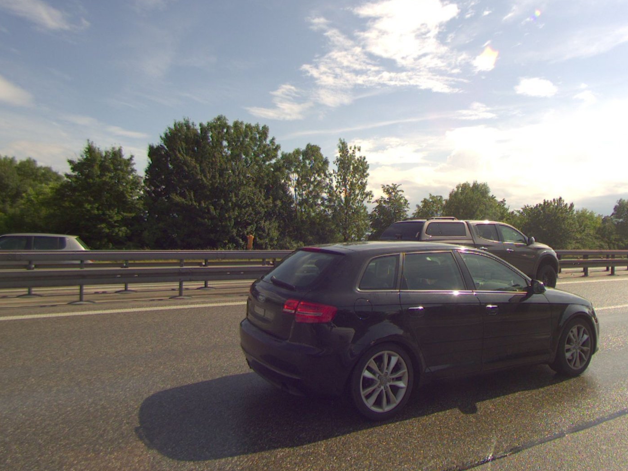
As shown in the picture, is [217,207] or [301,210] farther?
[301,210]

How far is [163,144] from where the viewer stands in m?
40.7

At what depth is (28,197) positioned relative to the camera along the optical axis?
110 ft

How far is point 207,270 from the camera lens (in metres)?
10.4

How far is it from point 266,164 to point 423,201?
96.6 ft

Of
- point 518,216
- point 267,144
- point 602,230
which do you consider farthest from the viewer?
point 602,230

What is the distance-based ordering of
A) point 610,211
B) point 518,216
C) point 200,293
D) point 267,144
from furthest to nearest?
point 610,211 → point 518,216 → point 267,144 → point 200,293

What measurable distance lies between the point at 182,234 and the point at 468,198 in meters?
31.7

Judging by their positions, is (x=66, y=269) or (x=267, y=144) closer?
(x=66, y=269)

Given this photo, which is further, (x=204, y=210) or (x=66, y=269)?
(x=204, y=210)

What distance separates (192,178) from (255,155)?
10488mm

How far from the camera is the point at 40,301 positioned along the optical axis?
935cm

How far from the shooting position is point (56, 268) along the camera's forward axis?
11.2 meters

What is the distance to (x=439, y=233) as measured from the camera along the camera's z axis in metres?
9.84

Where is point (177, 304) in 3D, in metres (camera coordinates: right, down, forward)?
(-2.59, 1.27, 8.66)

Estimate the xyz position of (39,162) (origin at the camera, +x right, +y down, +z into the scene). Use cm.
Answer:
(-3725, -959, 6303)

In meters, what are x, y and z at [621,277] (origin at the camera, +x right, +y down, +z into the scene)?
(11.14, 1.45, 15.42)

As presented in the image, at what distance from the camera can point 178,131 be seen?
126 ft

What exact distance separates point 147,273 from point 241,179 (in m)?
26.4

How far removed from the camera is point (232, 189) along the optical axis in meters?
33.6

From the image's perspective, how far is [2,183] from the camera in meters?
49.2

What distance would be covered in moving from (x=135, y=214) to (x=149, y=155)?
24.7 feet

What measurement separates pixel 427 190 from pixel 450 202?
1221 cm
